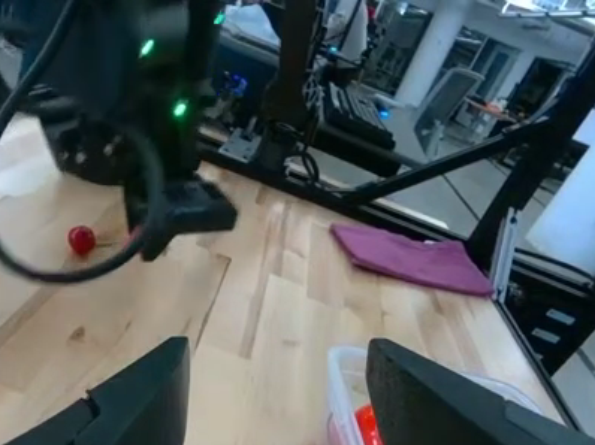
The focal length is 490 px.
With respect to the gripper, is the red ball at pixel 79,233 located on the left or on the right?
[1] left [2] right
1
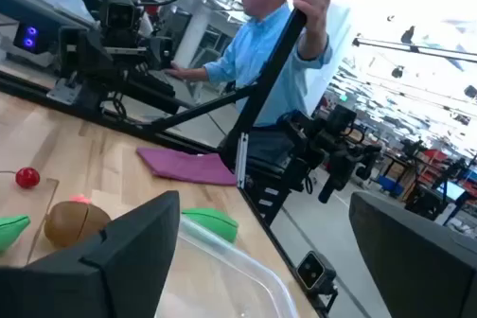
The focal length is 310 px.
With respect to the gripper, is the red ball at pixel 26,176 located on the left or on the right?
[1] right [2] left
2
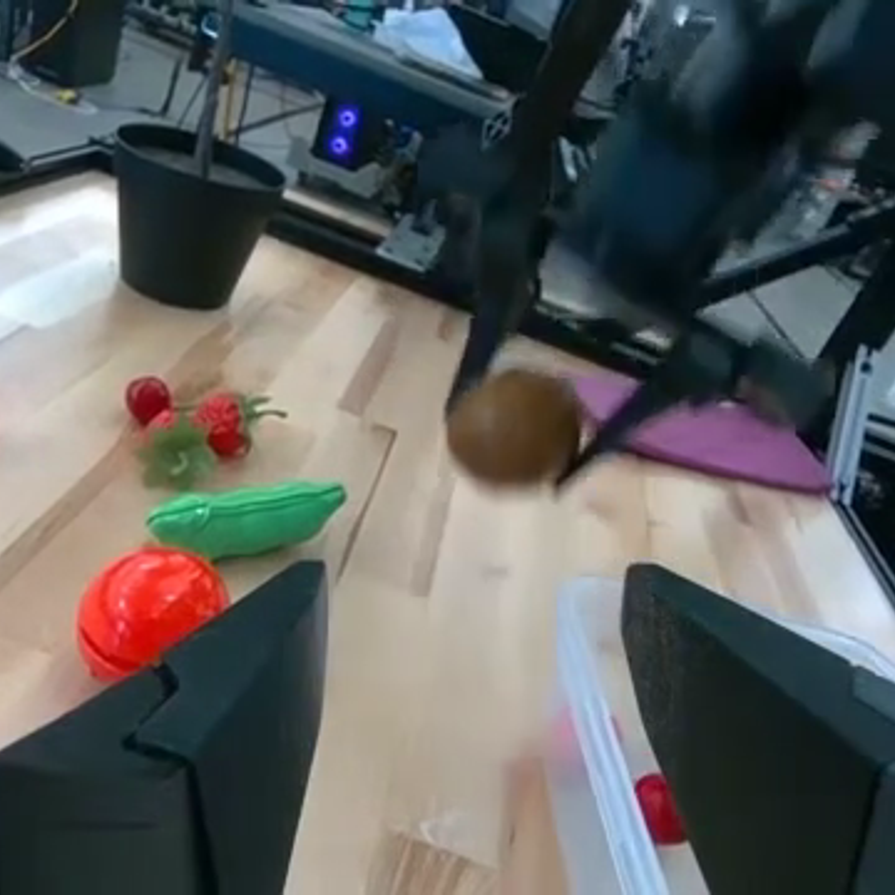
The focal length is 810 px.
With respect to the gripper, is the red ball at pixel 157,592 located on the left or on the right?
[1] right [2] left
2
